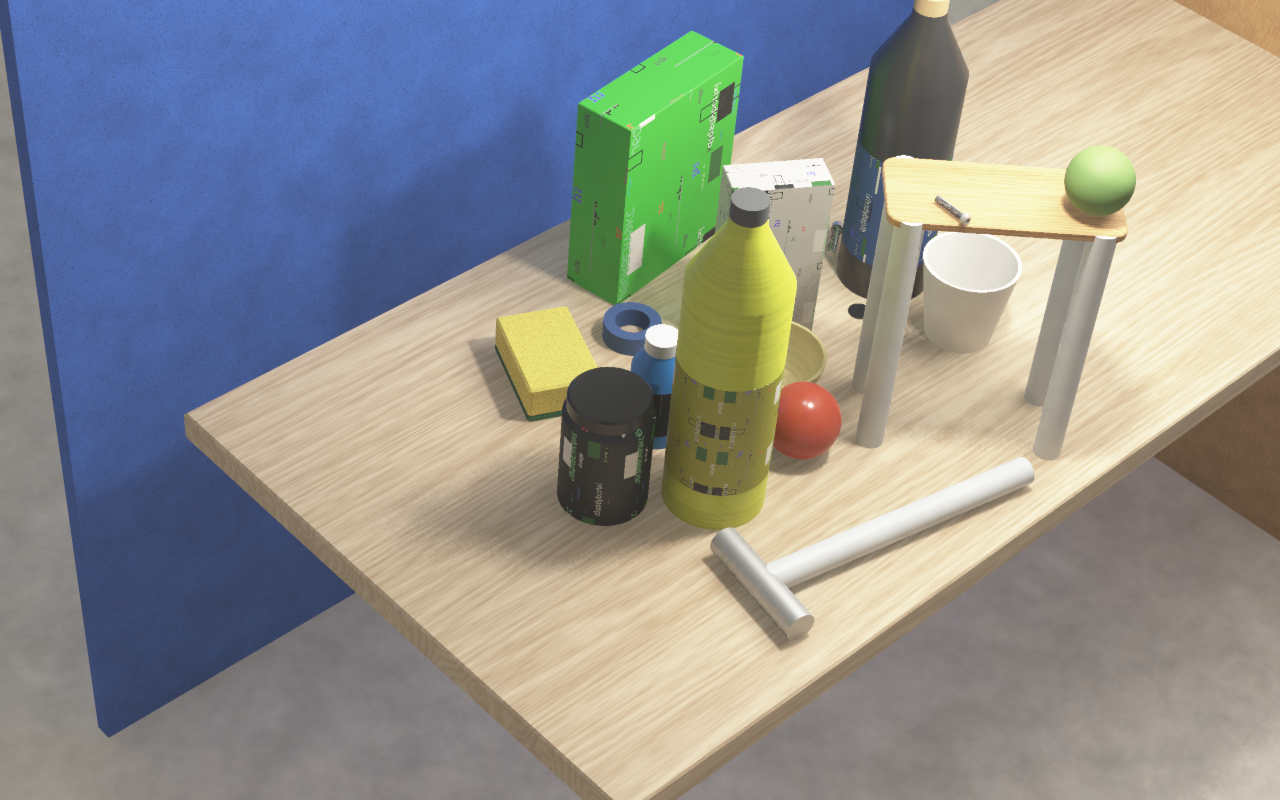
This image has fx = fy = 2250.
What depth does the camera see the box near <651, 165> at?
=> 2.00 m
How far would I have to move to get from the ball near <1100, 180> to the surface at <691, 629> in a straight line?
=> 0.48 m
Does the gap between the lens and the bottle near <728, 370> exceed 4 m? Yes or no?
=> no
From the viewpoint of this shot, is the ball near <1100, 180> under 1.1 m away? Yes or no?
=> no
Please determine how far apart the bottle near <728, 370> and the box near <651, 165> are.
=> 0.32 m
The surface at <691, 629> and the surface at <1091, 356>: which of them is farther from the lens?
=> the surface at <1091, 356>
